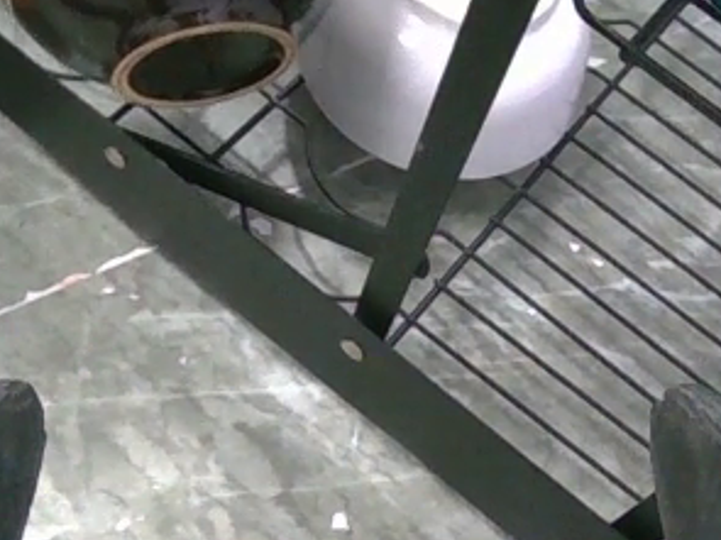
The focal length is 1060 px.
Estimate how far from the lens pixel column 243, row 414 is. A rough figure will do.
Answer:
358 millimeters
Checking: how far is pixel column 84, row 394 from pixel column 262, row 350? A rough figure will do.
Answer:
61 millimeters
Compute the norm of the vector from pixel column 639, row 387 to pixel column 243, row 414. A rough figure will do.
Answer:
146 millimeters
